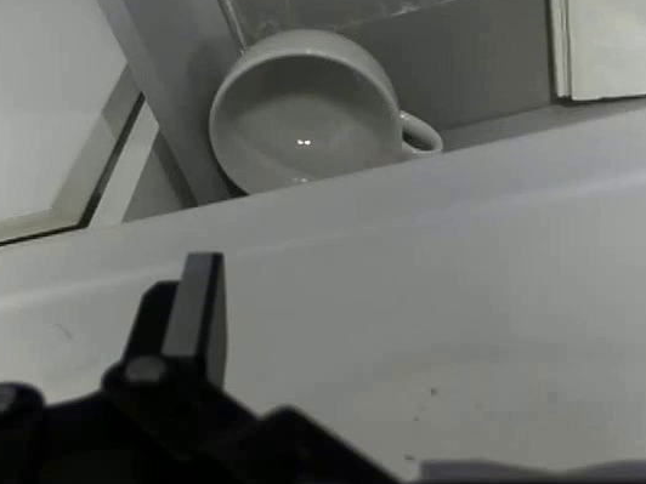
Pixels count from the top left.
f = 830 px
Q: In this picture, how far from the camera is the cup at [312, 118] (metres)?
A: 0.445 metres.
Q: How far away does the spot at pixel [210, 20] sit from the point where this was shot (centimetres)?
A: 42.7 centimetres.
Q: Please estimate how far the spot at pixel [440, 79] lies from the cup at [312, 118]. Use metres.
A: 0.073 metres.
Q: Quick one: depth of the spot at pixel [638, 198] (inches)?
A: 10.0 inches.
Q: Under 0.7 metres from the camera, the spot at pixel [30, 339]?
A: Yes.
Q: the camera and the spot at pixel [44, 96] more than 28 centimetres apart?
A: Yes.
